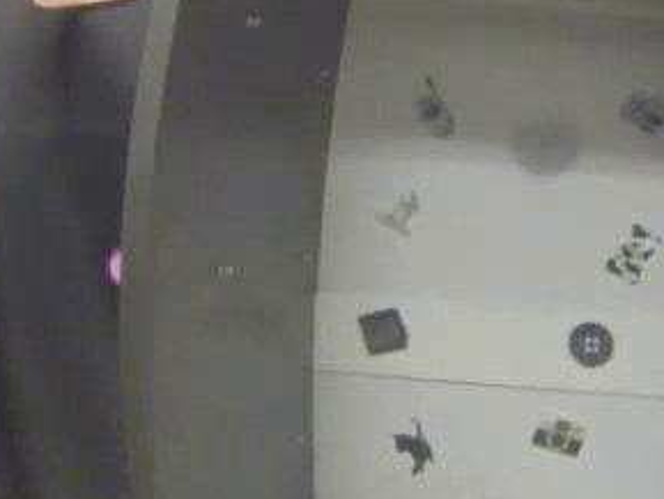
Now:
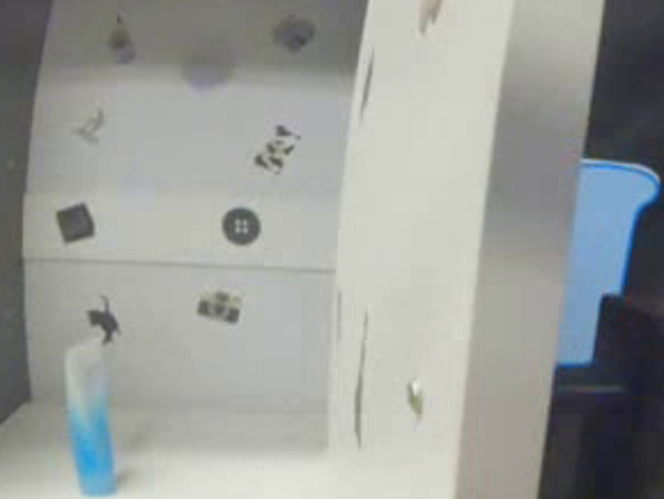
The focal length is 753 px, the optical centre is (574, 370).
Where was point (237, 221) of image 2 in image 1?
[586, 338]
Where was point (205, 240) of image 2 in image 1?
[545, 358]
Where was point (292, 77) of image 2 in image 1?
[651, 165]
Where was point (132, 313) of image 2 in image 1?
[450, 441]
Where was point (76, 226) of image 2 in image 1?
[384, 335]
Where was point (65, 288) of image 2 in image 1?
[367, 407]
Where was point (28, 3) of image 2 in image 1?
[316, 53]
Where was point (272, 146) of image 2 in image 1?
[627, 249]
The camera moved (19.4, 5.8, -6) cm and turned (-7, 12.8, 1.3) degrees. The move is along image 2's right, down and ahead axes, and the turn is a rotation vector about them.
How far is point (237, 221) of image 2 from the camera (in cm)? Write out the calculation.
Same point in image 1: (586, 338)
Lens distortion: too large to triangulate
Depth ~ 65.5 cm
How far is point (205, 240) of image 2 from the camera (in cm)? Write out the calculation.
Same point in image 1: (545, 358)
Lens distortion: too large to triangulate
Depth ~ 64.9 cm
